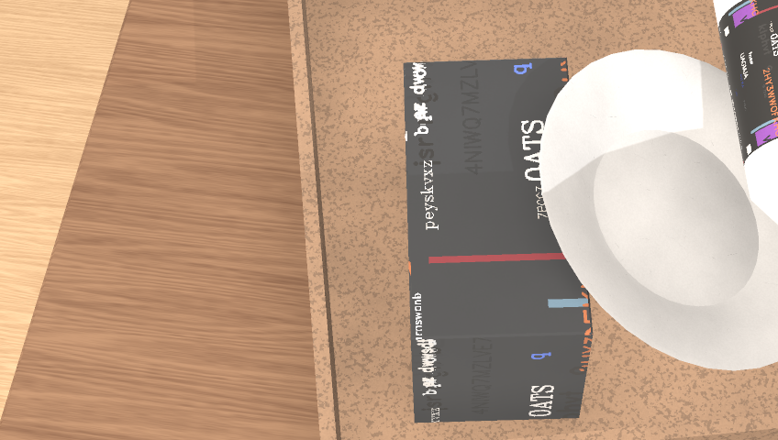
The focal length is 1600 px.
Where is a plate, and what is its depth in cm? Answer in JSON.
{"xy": [662, 208], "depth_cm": 65.2}
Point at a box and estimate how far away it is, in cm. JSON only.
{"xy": [488, 247], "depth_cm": 61.9}
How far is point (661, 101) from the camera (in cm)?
66.8
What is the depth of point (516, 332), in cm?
59.9
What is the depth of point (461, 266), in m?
0.615
